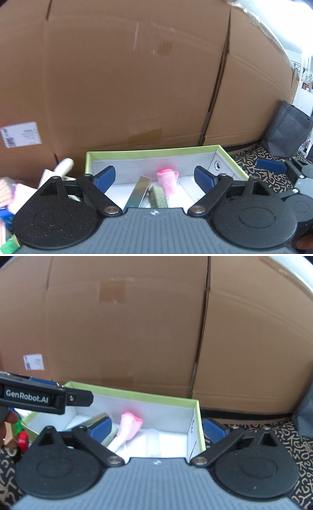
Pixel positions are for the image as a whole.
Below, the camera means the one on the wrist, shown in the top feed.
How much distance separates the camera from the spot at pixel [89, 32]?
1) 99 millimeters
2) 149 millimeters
2

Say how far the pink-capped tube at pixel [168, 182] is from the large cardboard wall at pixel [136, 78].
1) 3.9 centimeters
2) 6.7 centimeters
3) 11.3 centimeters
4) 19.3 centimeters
4

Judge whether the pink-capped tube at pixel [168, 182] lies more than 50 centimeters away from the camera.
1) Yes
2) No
2

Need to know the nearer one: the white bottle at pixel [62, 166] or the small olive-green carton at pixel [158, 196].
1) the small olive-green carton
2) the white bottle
2

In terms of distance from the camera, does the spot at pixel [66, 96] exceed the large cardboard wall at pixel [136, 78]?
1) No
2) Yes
1

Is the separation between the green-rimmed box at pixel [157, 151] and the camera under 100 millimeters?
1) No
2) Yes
1

